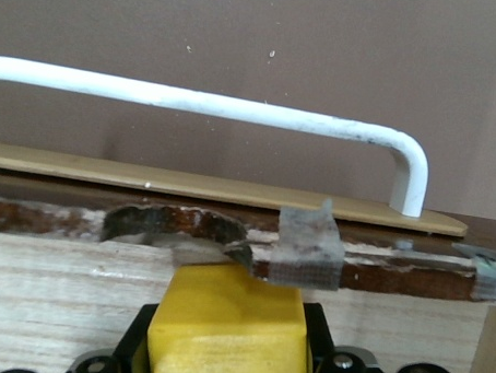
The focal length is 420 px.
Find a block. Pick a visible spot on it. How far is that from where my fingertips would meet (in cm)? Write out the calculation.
Where the fingertips would meet: at (231, 323), depth ≈ 16.4 cm
Block: at (226, 351), depth ≈ 12.6 cm
Forward = object depth − fingertip depth = 12.6 − 16.4 = -3.8 cm
Right of the fingertips ≈ 0.1 cm
Down from the fingertips ≈ -0.5 cm
Straight-line distance = √(forward² + right² + down²) = √((-3.8)² + 0.1² + (-0.5)²) = 3.8 cm
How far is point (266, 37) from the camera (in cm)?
27.3
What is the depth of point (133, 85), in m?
0.132
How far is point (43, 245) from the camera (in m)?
0.171
